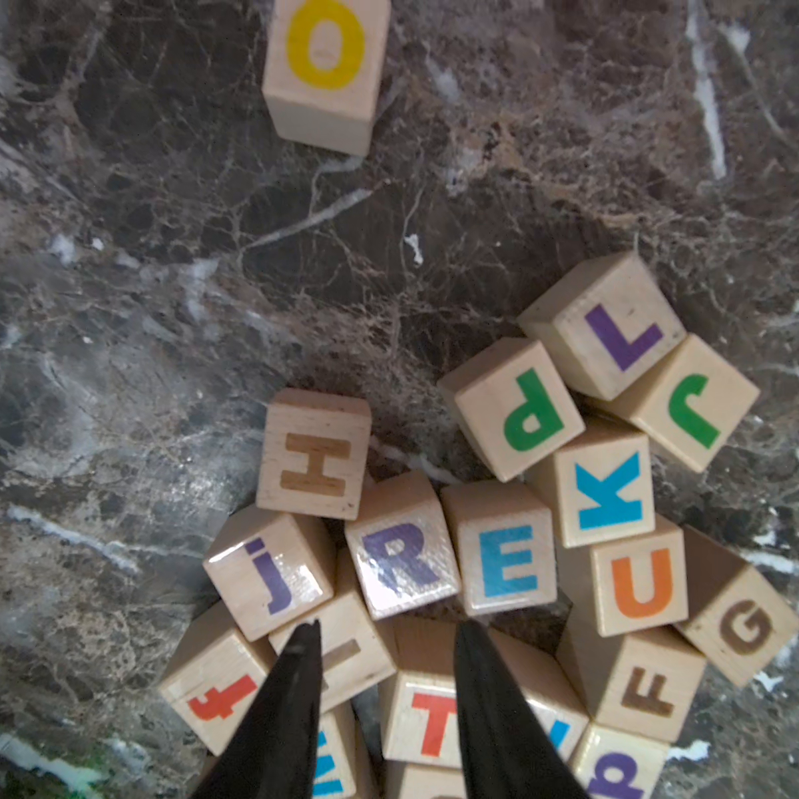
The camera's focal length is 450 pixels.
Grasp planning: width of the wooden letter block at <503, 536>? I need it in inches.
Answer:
1.2 inches
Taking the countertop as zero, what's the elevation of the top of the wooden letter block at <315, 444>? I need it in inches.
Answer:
1.2 inches
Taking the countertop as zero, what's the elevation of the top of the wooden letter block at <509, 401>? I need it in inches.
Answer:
1.2 inches
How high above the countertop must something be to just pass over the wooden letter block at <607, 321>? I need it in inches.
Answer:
1.2 inches
